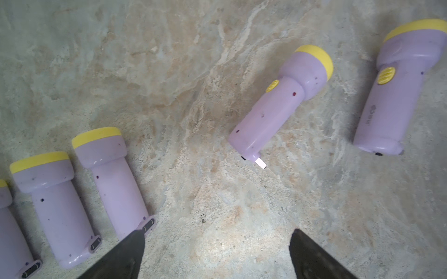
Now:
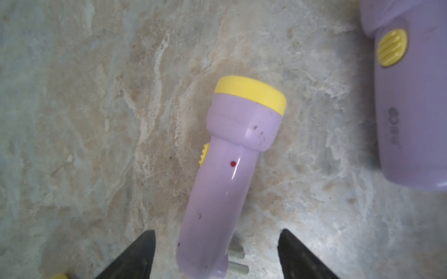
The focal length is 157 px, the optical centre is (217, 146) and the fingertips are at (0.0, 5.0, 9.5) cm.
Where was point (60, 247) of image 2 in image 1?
[118, 113]
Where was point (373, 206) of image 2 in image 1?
[340, 160]
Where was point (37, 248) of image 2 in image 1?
[94, 107]
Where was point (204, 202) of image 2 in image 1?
[268, 109]
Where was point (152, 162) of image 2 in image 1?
[221, 81]
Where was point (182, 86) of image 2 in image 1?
[263, 41]
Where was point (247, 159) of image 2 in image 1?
[300, 96]
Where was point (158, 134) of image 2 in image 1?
[233, 64]
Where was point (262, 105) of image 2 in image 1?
[324, 68]
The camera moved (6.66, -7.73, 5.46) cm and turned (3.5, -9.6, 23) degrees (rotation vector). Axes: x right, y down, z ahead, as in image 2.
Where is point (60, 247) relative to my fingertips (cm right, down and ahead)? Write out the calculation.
Same point in image 1: (118, 113)
Lens distortion: small, but non-square pixels can throw off triangulation
Depth: about 15.8 cm
Right of the camera: about -15.9 cm
Down from the camera: about 9.6 cm
From the fingertips = (right, down, depth) - fingertips = (-15.9, 9.6, 15.8) - (0.0, 5.0, 9.5) = (-15.9, 4.6, 6.3) cm
Between the fingers? no
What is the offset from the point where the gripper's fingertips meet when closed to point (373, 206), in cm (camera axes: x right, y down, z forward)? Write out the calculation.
Same point in image 1: (340, 160)
Lens distortion: small
With the camera's turn undone = (340, 160) rotated by (-3.5, 9.6, -23) degrees = (385, 109)
Parallax in y = 109 - 206 = -97 px
Pixels from centre = 109 - 146 = -37 px
Depth = (focal length * move down - pixels from centre * move ahead) / parallax = (157 * (-7.73) - (-37) * 5.46) / (-97) = (-1213.61 - (-202.02)) / (-97) = -1011.59 / (-97) = 10.4 cm
Right of the camera: about 10.4 cm
Down from the camera: about 3.7 cm
From the fingertips = (right, down, depth) - fingertips = (10.4, 3.7, 10.4) - (0.0, 5.0, 9.5) = (10.4, -1.3, 0.9) cm
Between the fingers? no
